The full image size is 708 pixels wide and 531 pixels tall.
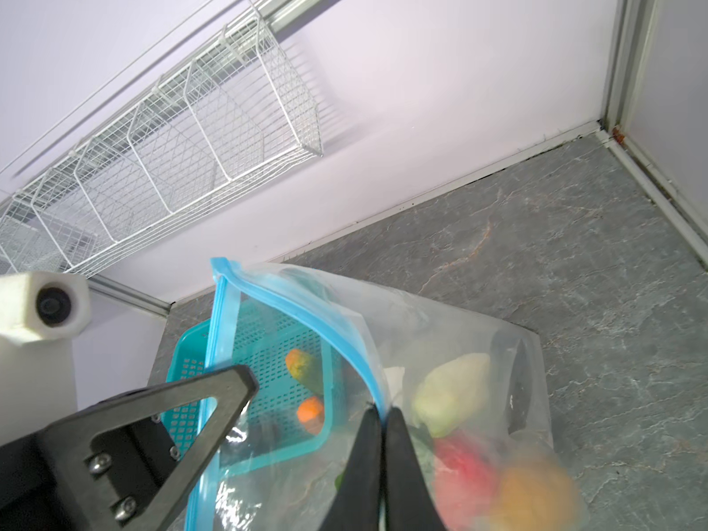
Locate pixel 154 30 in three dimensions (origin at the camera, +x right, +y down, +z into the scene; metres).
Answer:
(-0.254, -0.283, 0.398)

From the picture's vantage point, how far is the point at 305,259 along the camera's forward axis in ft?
2.367

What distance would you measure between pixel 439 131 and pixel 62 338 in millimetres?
552

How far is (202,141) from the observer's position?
1.766 ft

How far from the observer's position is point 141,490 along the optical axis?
0.480 feet

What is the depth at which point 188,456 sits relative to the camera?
14.4cm

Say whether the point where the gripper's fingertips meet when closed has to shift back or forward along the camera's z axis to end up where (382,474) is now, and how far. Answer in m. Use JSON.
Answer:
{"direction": "back", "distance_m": 0.019}

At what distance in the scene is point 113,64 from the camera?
1.401 feet

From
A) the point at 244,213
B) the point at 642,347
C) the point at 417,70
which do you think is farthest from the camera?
the point at 244,213

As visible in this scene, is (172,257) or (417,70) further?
(172,257)

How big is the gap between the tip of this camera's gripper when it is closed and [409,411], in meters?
0.075

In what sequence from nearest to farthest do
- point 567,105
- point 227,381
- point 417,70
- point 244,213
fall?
point 227,381 < point 417,70 < point 567,105 < point 244,213

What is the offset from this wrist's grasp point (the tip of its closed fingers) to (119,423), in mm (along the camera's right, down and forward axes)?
(-110, 17, 47)

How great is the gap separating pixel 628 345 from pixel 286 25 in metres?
0.579

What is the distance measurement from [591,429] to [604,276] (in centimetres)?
19.1

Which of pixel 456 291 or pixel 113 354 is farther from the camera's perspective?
pixel 113 354

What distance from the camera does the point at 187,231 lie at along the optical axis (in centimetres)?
72.2

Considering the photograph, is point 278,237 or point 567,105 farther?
point 278,237

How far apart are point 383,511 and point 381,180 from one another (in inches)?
23.59

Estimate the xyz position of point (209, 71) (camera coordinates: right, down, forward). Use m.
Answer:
(-0.198, -0.251, 0.423)

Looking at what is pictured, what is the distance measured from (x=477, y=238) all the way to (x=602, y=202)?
0.194 meters

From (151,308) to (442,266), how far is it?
83.7 cm

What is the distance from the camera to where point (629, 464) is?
30.5cm

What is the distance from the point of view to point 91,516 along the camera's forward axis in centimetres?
13.4

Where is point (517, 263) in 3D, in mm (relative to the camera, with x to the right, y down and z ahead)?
(267, -3, 460)

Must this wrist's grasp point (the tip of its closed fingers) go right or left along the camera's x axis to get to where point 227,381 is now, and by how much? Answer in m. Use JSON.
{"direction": "left", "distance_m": 0.068}

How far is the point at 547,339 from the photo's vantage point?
0.394 meters
